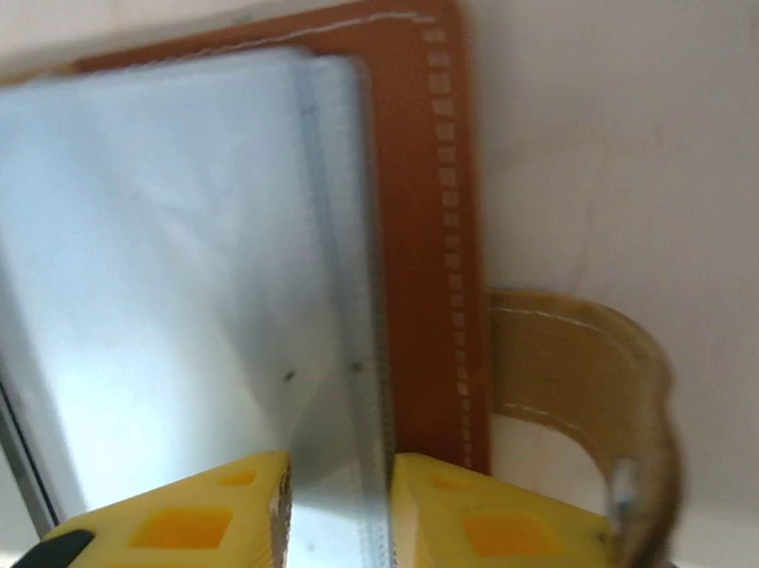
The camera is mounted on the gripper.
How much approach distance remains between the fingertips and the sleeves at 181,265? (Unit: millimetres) 8 millimetres.
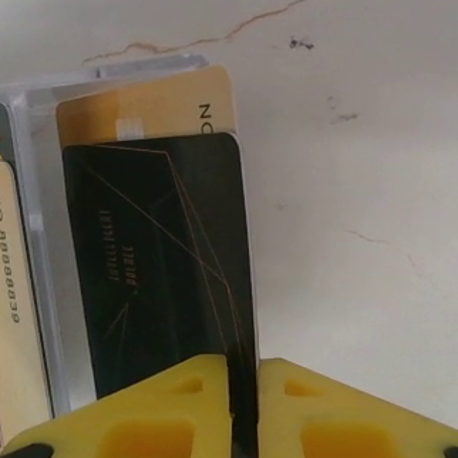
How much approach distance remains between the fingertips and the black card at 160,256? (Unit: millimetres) 12 millimetres.
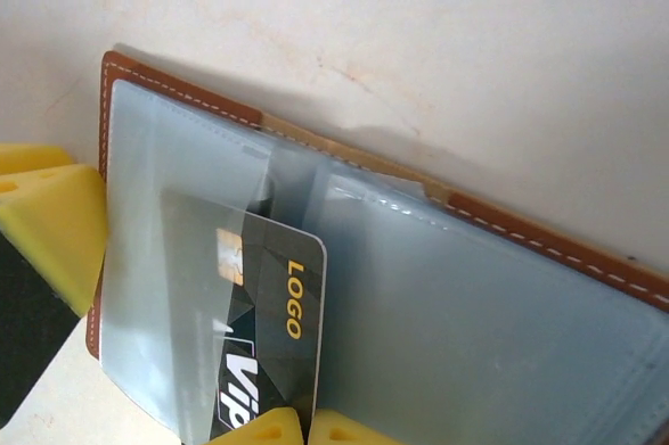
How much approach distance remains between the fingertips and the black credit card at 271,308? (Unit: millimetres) 13 millimetres.
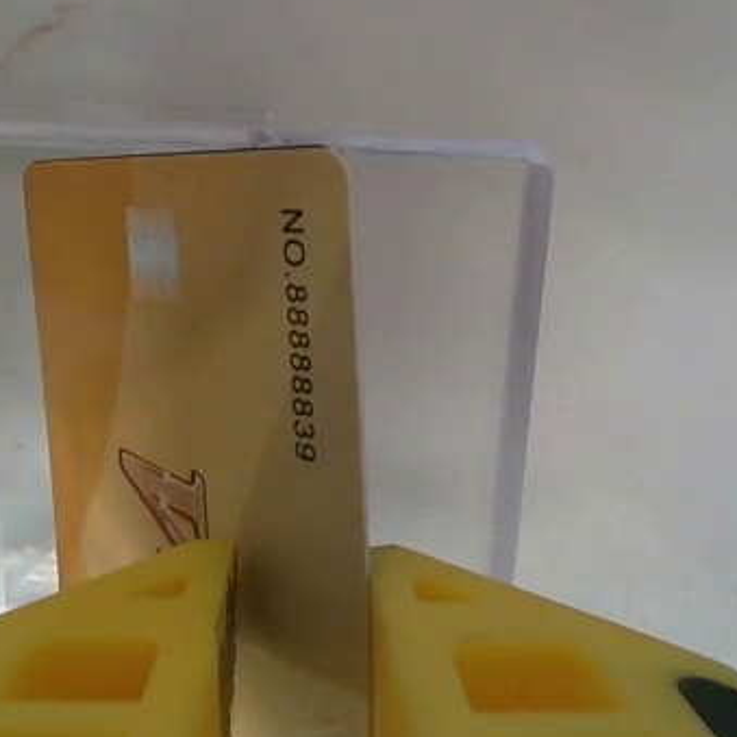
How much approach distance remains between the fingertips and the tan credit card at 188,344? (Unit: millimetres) 12 millimetres.
